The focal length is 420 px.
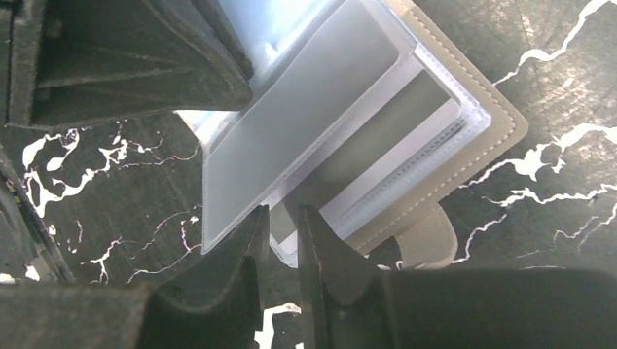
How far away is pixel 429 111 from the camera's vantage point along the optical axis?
0.139m

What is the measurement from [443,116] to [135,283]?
0.184m

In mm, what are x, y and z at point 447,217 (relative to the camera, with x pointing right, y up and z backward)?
(52, -16, -162)

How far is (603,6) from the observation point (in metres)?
0.131

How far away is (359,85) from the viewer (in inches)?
5.21

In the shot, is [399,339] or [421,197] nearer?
[399,339]

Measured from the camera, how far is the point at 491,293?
3.4 cm

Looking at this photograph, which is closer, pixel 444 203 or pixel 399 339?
pixel 399 339

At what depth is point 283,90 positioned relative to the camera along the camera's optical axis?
6.06 inches

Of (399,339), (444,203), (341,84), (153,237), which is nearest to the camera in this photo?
(399,339)

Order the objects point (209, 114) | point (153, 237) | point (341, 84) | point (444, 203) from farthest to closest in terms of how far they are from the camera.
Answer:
1. point (153, 237)
2. point (209, 114)
3. point (444, 203)
4. point (341, 84)

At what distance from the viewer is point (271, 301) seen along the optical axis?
0.657 ft

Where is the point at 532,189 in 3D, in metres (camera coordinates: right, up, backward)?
(0.078, -0.005, -0.150)

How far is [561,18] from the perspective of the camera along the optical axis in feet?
0.443

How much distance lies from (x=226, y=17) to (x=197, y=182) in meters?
0.081

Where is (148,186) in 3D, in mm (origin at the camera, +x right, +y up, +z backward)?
(-82, -6, -211)

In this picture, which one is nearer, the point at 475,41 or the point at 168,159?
the point at 475,41

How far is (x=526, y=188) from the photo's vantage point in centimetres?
15.1

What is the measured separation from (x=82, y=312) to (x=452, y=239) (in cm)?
15.1

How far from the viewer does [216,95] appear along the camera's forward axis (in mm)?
153

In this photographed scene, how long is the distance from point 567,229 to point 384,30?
93 mm

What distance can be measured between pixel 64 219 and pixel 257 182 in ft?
0.514

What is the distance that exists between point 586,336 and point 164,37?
0.119 meters
